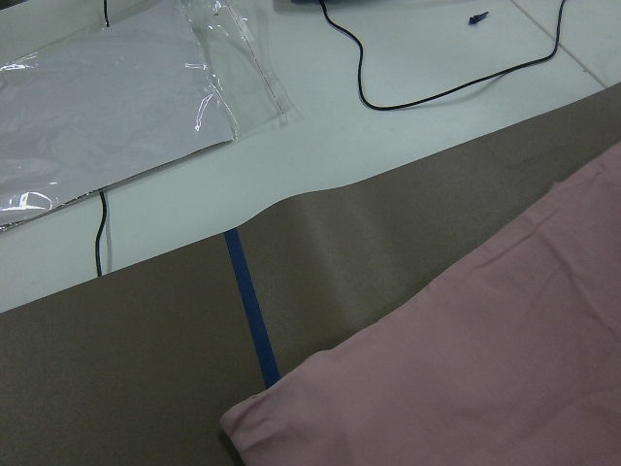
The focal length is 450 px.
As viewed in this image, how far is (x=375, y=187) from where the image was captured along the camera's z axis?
33.0cm

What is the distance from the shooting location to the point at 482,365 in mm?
256

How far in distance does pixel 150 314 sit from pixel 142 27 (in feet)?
1.631

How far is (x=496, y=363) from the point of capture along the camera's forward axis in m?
0.255

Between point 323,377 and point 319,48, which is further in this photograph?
point 319,48

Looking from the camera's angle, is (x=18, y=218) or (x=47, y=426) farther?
(x=18, y=218)

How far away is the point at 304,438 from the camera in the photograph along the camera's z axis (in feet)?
0.822

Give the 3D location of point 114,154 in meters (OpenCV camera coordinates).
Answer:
(-0.232, -0.096, 0.535)

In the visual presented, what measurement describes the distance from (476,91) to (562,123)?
0.611 feet

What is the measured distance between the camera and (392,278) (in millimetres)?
292

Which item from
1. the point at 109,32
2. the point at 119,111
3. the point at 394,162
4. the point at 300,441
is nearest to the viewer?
the point at 300,441

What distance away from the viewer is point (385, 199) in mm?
324

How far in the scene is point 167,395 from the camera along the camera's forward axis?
276 mm

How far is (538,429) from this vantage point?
235 mm

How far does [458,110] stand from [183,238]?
12.76 inches

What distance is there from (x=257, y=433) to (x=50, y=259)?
13.32 inches

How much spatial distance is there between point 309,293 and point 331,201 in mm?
73

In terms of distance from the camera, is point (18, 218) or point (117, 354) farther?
point (18, 218)

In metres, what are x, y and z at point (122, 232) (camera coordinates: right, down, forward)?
(-0.199, -0.003, 0.479)

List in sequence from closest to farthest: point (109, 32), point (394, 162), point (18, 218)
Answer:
point (394, 162) → point (18, 218) → point (109, 32)

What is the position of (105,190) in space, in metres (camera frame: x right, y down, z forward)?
(-0.234, -0.051, 0.514)

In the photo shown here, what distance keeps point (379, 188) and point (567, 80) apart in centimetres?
31.1

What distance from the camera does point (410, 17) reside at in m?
0.587
